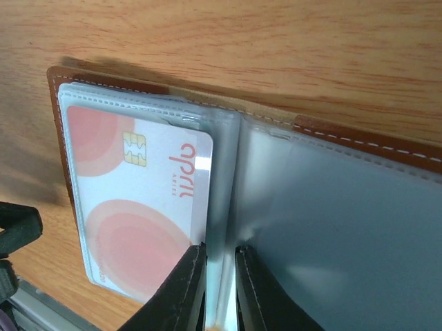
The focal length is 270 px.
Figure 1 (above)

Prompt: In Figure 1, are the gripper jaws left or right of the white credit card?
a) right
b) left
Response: a)

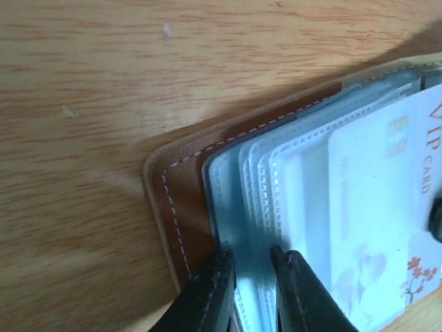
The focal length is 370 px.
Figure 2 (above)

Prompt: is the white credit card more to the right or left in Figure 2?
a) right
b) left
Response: a)

